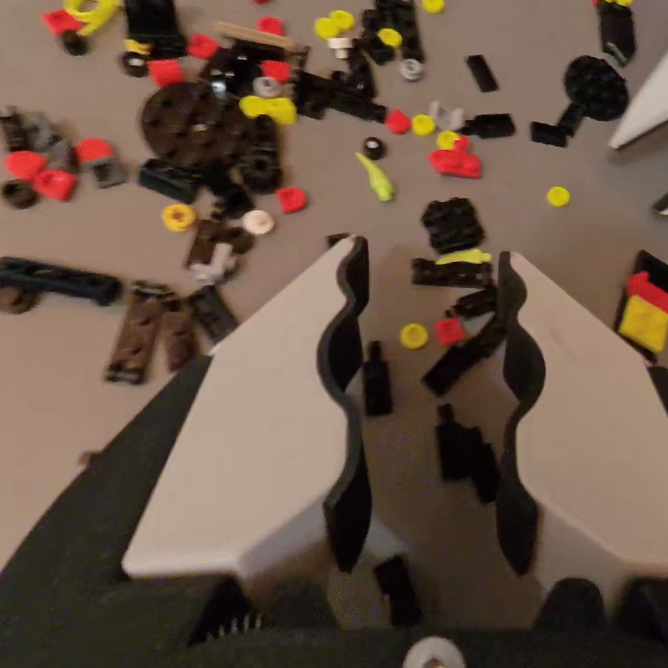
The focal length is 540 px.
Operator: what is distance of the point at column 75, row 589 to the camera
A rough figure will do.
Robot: ~3 inches
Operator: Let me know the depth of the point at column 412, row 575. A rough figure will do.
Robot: ~6 inches
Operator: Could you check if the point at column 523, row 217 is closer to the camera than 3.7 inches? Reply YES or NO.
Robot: NO
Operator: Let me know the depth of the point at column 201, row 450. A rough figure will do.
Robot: ~3 inches
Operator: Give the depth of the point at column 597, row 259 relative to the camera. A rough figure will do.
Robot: ~8 inches
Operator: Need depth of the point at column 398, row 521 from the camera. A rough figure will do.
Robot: ~6 inches
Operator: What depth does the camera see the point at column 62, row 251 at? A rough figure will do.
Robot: ~7 inches
